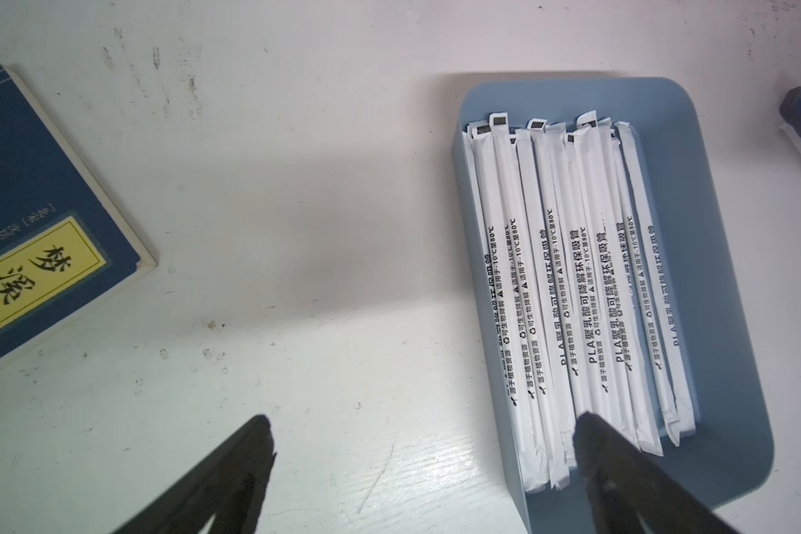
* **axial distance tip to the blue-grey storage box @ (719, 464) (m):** 0.068
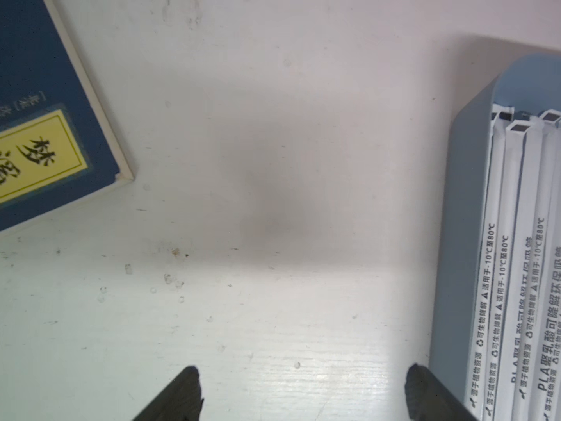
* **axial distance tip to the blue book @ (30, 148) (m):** 0.074
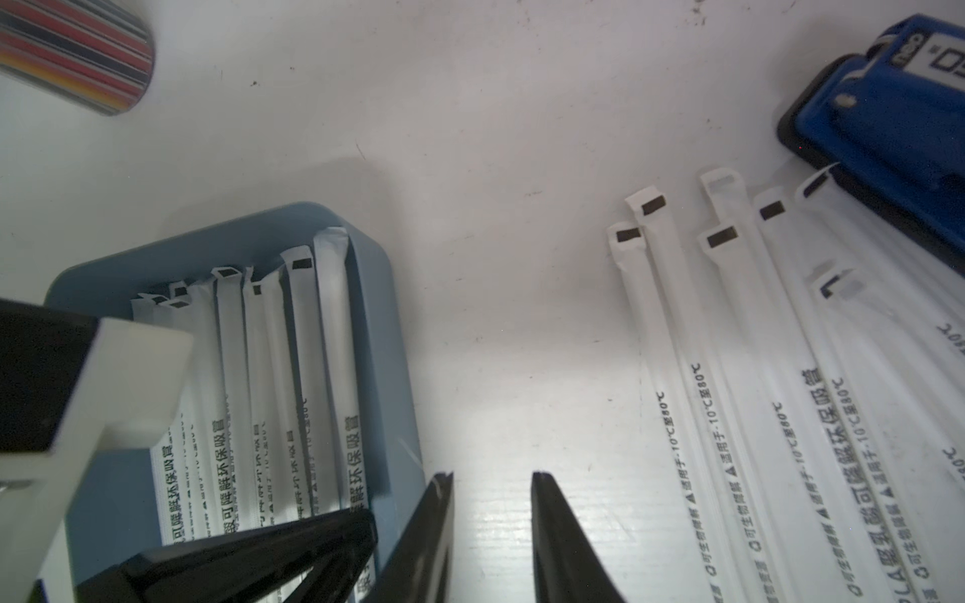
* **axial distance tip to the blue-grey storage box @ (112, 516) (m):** 0.052
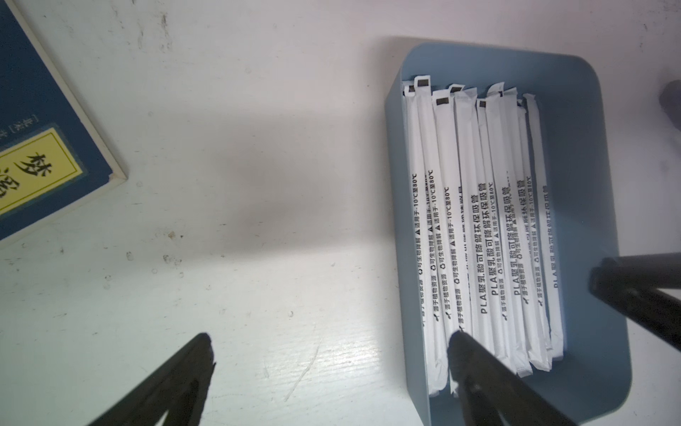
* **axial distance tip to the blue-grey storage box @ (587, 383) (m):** 0.058
